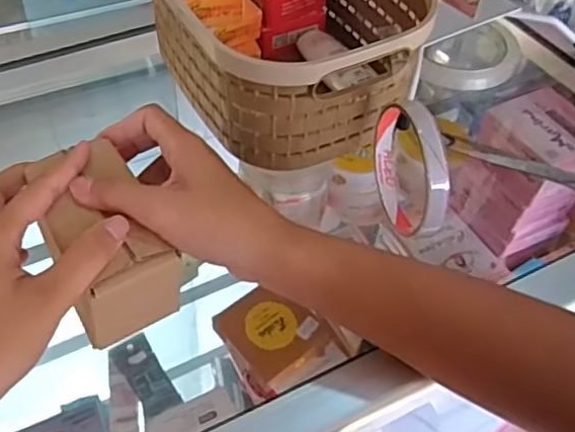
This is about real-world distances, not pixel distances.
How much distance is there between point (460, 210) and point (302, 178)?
16.8cm

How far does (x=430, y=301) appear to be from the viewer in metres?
0.31

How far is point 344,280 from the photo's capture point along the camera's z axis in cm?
31.4

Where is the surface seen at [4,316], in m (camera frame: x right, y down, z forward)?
(-0.127, 0.044, 0.271)

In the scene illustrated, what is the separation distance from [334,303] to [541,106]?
1.125 ft

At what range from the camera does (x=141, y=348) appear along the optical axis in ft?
2.52

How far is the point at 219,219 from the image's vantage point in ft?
1.03

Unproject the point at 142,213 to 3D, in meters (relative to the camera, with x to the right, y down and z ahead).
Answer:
(-0.075, -0.002, 0.312)

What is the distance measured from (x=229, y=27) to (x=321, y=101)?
0.12 meters

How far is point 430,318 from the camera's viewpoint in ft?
1.02

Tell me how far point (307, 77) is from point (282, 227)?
9.6 cm

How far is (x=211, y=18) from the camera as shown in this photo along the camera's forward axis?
0.43 m

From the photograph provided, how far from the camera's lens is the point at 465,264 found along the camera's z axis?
2.005ft

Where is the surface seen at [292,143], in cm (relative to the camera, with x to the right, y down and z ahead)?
(0.2, -4.9, 40.0)

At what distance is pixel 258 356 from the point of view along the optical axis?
1.762 ft

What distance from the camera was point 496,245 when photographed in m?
0.61
